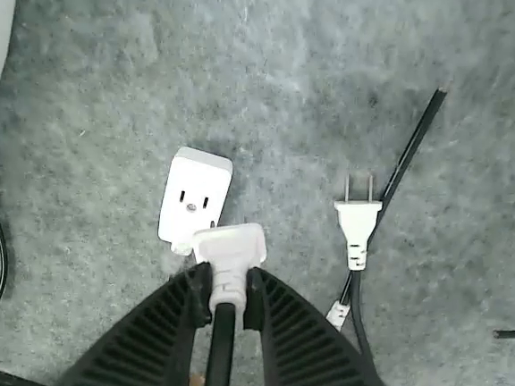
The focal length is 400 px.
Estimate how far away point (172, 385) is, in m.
0.089
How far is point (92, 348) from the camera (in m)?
0.092
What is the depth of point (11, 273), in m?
0.244
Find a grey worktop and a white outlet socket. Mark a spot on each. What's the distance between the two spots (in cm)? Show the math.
Grey worktop: at (97, 134), depth ≈ 21.3 cm
White outlet socket: at (193, 198), depth ≈ 20.4 cm
Difference in the image plane ≈ 6.2 cm
Depth difference = 21.3 - 20.4 = 0.9 cm
Total distance = √(difference in the image plane² + depth difference²) = √(6.2² + 0.9²) = 6.3 cm
